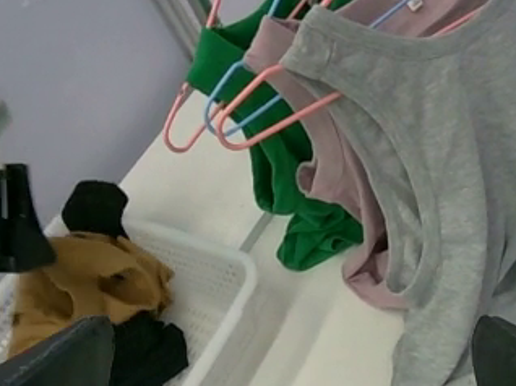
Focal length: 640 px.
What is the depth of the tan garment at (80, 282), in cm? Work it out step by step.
Actual size: about 17.1 cm
Opposite edges: (15, 301), (157, 261)
Size in the image = sqrt((157 - 15)^2 + (301 - 261)^2) = 148 px
Distance from the camera = focal length * actual size / size in the image = 640 * 17.1 / 148 = 73.9 cm
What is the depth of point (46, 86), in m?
0.921
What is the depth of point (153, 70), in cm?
107.1
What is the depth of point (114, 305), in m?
0.713
